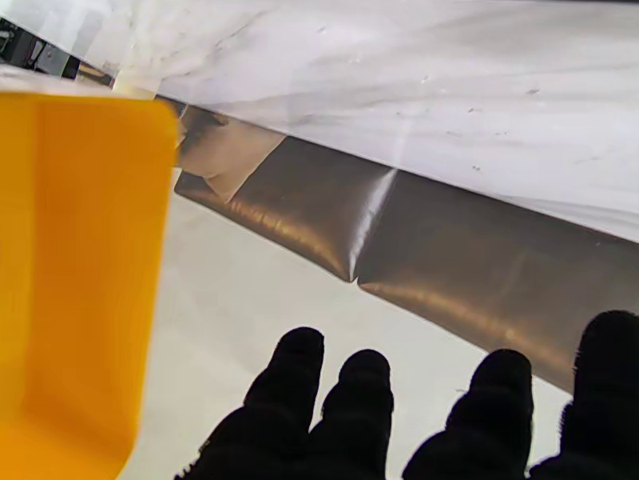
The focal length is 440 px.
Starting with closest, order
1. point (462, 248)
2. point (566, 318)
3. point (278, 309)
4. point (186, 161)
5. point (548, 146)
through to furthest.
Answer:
point (548, 146)
point (566, 318)
point (462, 248)
point (278, 309)
point (186, 161)

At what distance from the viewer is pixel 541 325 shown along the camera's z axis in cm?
51.6

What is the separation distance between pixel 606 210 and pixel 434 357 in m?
0.27

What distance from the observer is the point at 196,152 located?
80.5cm

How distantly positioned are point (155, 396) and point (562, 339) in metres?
0.60

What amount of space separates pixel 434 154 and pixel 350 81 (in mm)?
160

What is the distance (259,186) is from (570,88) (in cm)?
55.4

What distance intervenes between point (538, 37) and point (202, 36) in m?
0.30

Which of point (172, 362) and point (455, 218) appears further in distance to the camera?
point (172, 362)

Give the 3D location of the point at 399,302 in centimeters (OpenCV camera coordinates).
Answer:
(10.9, 8.3, 59.2)

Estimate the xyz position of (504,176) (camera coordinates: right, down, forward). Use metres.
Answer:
(0.189, -0.065, 0.441)

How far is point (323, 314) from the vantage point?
63.3cm

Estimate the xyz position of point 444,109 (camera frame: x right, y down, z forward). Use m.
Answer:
(0.096, -0.100, 0.330)

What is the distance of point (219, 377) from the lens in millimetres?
678

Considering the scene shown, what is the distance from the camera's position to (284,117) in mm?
599

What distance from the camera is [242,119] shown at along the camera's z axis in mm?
759

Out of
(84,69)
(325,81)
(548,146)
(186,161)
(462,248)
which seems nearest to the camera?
(548,146)

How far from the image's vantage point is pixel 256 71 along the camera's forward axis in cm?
43.6

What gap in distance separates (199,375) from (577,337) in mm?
532

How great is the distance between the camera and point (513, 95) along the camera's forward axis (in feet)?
0.86

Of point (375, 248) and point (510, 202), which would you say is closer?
point (510, 202)

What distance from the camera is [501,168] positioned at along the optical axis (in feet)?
1.38

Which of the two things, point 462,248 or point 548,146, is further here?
point 462,248
